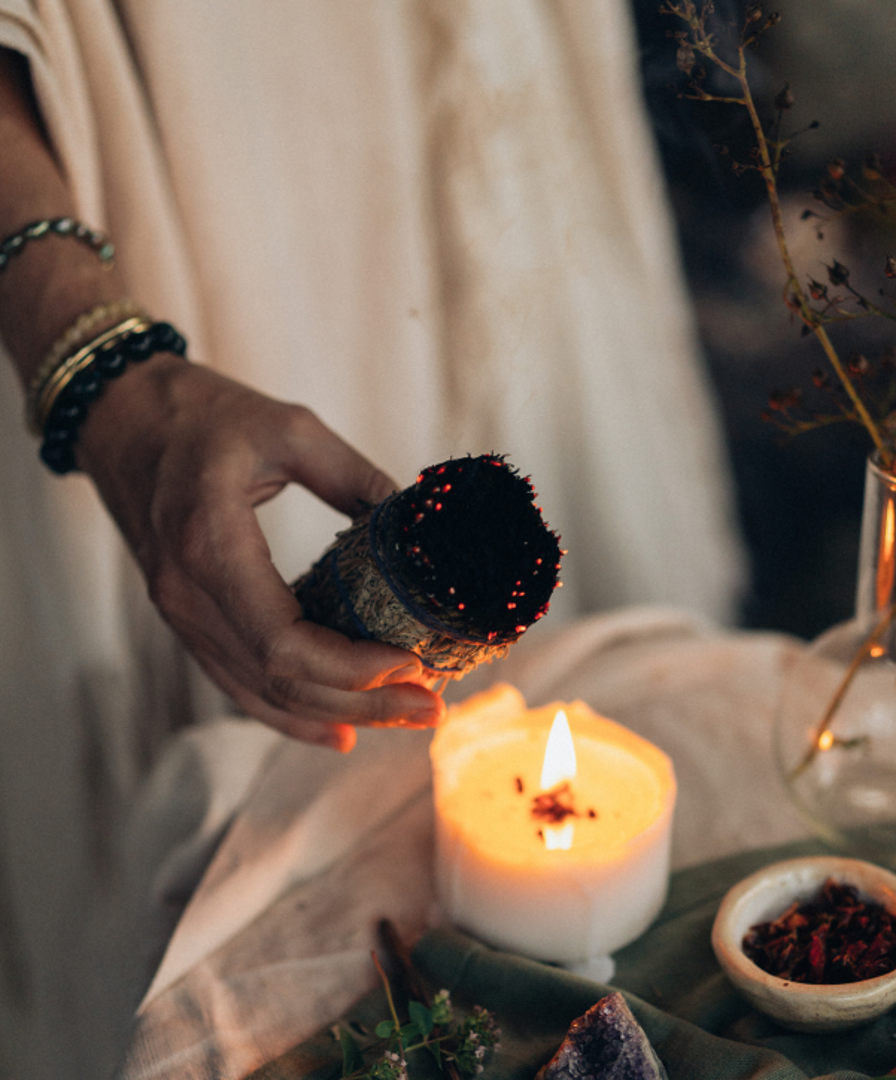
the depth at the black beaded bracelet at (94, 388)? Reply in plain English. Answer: The z-distance from the camera to the black beaded bracelet at (94, 388) is 46.9 centimeters.
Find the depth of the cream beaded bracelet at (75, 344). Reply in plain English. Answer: The range from the camera to the cream beaded bracelet at (75, 344) is 47.1 centimeters.
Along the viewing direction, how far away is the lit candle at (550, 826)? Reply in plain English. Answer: In camera coordinates, the lit candle at (550, 826) has a depth of 43.4 centimeters.
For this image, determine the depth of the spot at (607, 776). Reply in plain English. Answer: Along the camera's viewing axis, the spot at (607, 776) is 45.6 centimeters out.
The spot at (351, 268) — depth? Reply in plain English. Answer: The spot at (351, 268) appears at a camera distance of 60.3 centimeters.
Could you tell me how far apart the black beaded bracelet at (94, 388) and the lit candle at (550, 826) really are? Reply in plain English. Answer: Between the black beaded bracelet at (94, 388) and the lit candle at (550, 826), the distance is 20.8 centimeters.
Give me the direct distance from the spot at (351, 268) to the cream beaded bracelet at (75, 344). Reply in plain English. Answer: The Euclidean distance from the spot at (351, 268) to the cream beaded bracelet at (75, 344) measures 16.5 centimeters.
